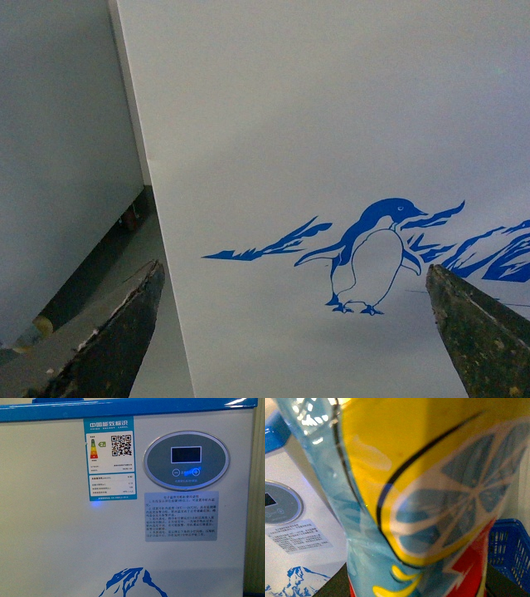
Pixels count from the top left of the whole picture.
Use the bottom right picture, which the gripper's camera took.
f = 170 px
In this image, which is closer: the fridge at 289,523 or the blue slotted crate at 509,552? The nearer one is the fridge.
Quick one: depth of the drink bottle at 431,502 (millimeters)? Estimated at 59 millimeters.
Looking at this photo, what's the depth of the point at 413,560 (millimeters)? 61 millimeters from the camera.
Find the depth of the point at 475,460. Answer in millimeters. I'd say 65 millimeters.
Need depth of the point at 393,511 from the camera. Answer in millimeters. Approximately 60 millimeters.
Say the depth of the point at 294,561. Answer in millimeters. Approximately 331 millimeters.
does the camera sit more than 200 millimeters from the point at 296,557 Yes.
